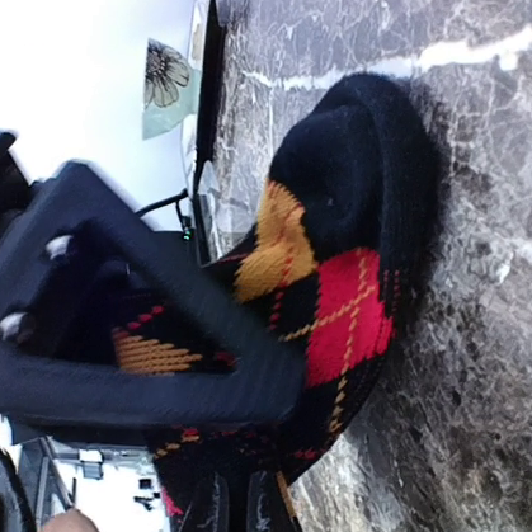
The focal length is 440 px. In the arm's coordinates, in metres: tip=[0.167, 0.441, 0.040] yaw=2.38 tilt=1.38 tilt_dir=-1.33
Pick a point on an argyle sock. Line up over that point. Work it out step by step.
Argyle sock: pixel (321, 268)
Spot straight below the gripper: (377, 471)
Offset right in the picture: about 0.001 m
Offset up in the picture: about 0.053 m
Picture right, in the arm's axes = (cos(yaw), sin(yaw)) = (cos(2.38), sin(2.38)) = (-0.724, 0.690)
Picture up, in the arm's axes = (-sin(yaw), cos(yaw)) = (-0.690, -0.724)
Move = offset right * picture right + offset up * picture up = 0.001 * (-0.724, 0.690) + 0.053 * (-0.690, -0.724) = (-0.037, -0.038) m
New position = tip + move = (0.167, 0.441) + (-0.037, -0.038) = (0.130, 0.403) m
Distance to move = sqrt((-0.037)^2 + (-0.038)^2) = 0.053 m
Lined up to begin with (within 0.02 m)? 0.053 >= 0.02, so no
